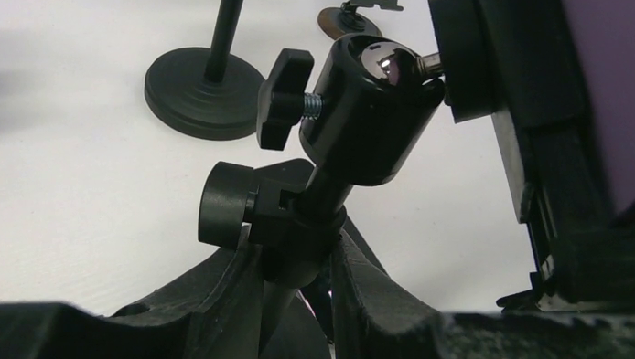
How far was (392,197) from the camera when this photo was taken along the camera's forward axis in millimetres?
357

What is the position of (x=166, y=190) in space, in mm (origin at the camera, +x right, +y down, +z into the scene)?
(-109, 8, 284)

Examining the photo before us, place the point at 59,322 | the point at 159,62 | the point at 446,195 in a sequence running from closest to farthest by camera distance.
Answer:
the point at 59,322, the point at 159,62, the point at 446,195

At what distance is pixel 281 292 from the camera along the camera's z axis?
0.14 meters

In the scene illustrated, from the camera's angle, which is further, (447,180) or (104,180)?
(447,180)

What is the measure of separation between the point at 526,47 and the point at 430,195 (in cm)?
29.7

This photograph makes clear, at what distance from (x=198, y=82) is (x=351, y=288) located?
0.30 meters

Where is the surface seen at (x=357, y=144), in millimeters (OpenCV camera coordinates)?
(9, -8, 94)

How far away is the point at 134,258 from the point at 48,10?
27.8 cm

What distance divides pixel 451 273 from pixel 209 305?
11.18 inches

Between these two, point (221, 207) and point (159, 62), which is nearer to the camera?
point (221, 207)

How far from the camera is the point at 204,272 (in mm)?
96

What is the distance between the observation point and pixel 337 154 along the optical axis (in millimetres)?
97

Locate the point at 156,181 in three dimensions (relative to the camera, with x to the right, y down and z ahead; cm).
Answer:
(-11.8, 0.1, 28.6)

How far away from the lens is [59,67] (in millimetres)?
326

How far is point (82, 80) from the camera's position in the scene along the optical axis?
0.33 metres

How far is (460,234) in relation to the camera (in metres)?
0.36

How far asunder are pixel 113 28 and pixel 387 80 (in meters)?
0.38

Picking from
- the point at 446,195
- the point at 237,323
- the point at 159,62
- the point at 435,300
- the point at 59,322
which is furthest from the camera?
the point at 446,195

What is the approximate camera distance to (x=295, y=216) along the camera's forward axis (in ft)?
0.38

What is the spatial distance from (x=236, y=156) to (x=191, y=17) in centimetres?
20.6

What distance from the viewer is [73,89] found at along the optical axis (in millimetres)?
316

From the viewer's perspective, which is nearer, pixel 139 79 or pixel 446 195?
pixel 139 79
